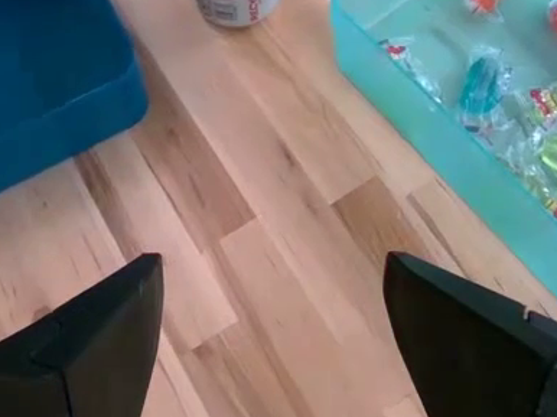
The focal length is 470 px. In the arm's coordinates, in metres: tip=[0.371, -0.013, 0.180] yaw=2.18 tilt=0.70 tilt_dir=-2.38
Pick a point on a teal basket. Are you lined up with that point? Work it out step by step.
Teal basket: at (394, 6)
Where the gripper would land if it went straight down: (291, 322)
Gap right in the picture ≈ 0.082 m
Gap up in the picture ≈ 0.223 m
Picture right, in the arm's axes = (cos(yaw), sin(yaw)) = (cos(2.18), sin(2.18)) = (-0.572, 0.820)
Picture up, in the arm's axes = (-sin(yaw), cos(yaw)) = (-0.820, -0.572)
Move = gap right * picture right + gap up * picture up = 0.082 * (-0.572, 0.820) + 0.223 * (-0.820, -0.572) = (-0.230, -0.060) m
Target = tip + move = (0.371, -0.013) + (-0.230, -0.060) = (0.141, -0.073) m
Length of the move = sqrt((-0.230)^2 + (-0.060)^2) = 0.238 m
Lined up (within 0.02 m)? 0.238 >= 0.02, so no
